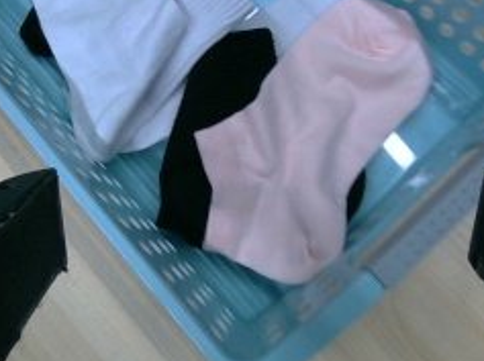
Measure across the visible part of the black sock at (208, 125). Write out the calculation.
Physical size ≈ 12.1 cm
Edge pixels: (167, 229), (247, 31)
Size in the image = √((247 − 167)² + (229 − 31)²) = 214 px
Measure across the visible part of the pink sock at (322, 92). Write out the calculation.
Physical size ≈ 16.4 cm
Edge pixels: (234, 258), (371, 1)
Size in the image = √((371 − 234)² + (258 − 1)²) = 291 px
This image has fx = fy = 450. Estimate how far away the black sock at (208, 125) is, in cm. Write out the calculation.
Depth = focal length × physical size ÷ size in the image = 450 × 12.1 ÷ 214 = 25.4 cm
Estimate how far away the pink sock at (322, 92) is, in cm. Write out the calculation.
Depth = focal length × physical size ÷ size in the image = 450 × 16.4 ÷ 291 = 25.4 cm
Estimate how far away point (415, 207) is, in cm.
18.9
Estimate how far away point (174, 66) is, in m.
0.24
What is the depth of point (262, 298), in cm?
24.1
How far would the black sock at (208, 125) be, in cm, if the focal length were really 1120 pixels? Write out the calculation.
Depth = focal length × physical size ÷ size in the image = 1120 × 12.1 ÷ 214 = 63.3 cm
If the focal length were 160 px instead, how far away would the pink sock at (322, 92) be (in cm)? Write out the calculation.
Depth = focal length × physical size ÷ size in the image = 160 × 16.4 ÷ 291 = 9.0 cm
